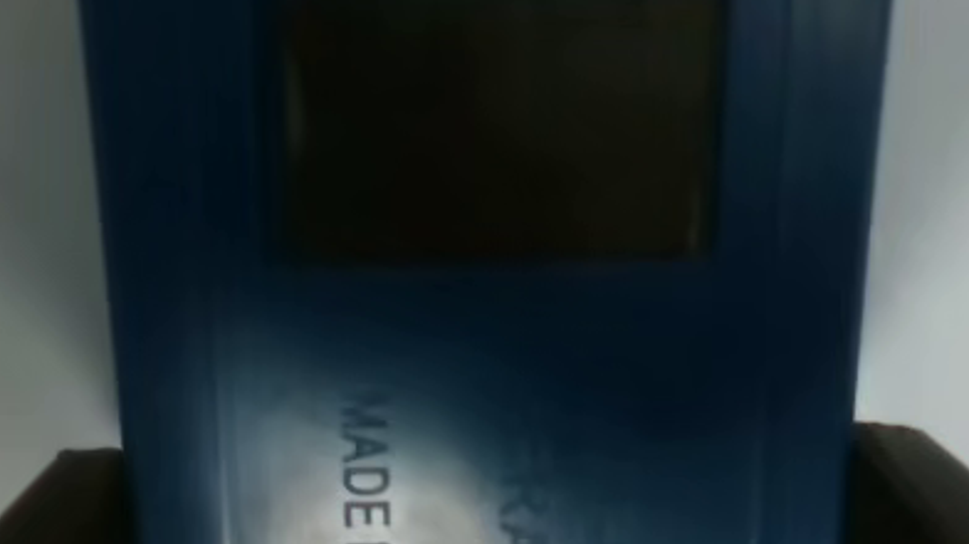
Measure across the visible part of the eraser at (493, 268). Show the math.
Real size ~ 5.0 cm
Edge pixels: (110, 268), (863, 268)
Apparent size = 863 - 110 = 753 px
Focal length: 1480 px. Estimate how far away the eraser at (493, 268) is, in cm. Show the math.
Depth = focal length * real size / apparent size = 1480 * 5.0 / 753 = 9.8 cm
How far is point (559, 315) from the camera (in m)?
0.100
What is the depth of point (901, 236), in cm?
12.9
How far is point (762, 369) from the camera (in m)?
0.102
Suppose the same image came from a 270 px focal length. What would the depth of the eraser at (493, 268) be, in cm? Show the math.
Depth = focal length * real size / apparent size = 270 * 5.0 / 753 = 1.8 cm
